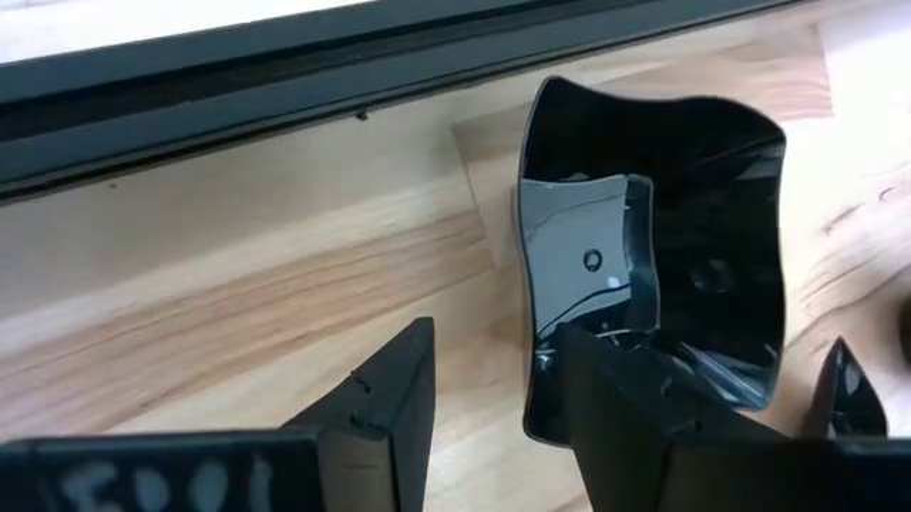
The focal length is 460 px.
If the dark rail located at <285, 78> is your reference, is the square plate located at <669, 242> up or down in this image?
down
Taking the square plate located at <669, 242> as the fixed target, in which direction, right or left, must the dark rail located at <285, 78> travel within the frame?
right
Does a 2 cm forward stroke of the gripper leave the fingertips short of the square plate located at <669, 242>?
yes
